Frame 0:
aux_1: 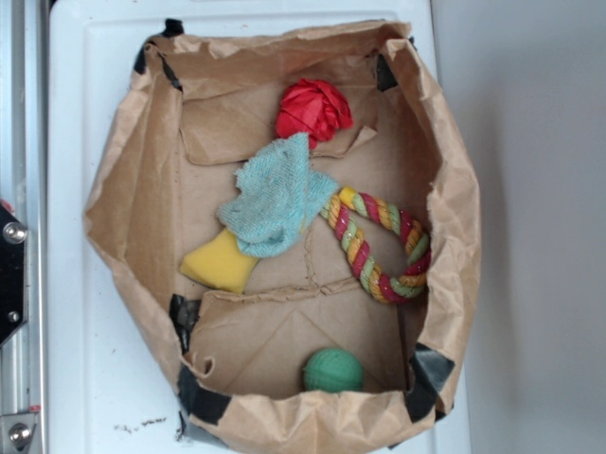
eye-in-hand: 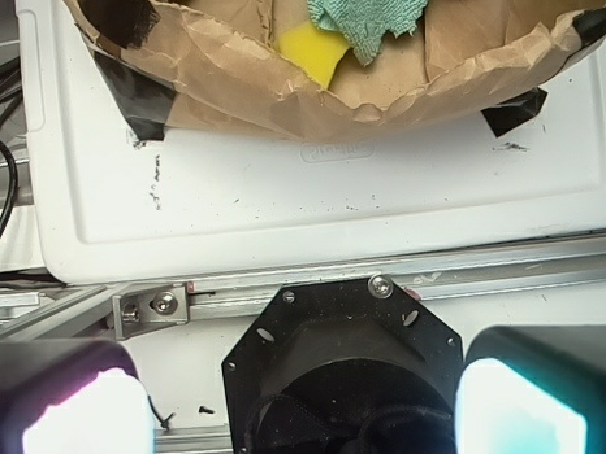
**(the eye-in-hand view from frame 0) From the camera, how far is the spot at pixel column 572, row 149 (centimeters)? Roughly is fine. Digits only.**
27

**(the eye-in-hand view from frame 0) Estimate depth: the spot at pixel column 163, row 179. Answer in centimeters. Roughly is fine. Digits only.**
27

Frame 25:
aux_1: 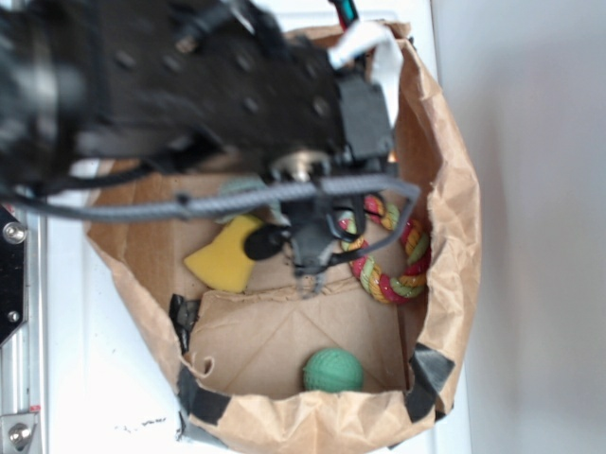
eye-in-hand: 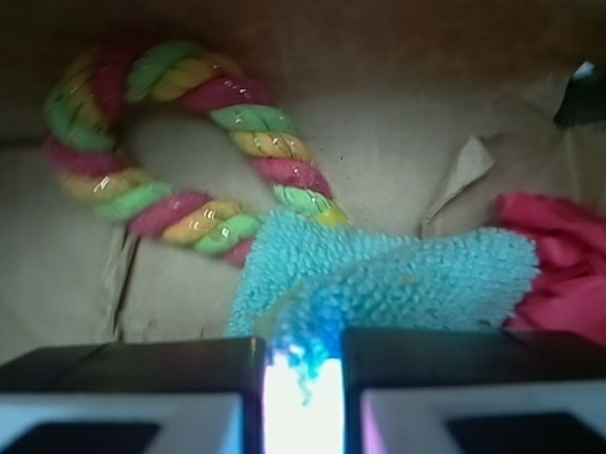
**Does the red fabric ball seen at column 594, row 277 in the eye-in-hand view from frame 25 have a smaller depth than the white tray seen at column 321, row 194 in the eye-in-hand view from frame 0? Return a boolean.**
True

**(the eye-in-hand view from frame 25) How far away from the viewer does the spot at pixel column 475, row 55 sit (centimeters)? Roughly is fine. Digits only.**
13

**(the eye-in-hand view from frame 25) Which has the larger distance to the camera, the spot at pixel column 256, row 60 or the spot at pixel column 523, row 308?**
spot at pixel column 256, row 60

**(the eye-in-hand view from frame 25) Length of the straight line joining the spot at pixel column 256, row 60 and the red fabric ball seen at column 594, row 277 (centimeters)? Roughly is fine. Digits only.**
11

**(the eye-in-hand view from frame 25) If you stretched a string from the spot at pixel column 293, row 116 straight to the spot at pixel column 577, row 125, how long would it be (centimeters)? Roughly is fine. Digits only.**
10

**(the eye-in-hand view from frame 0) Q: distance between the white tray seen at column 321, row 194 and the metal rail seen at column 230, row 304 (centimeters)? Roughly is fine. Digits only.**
9

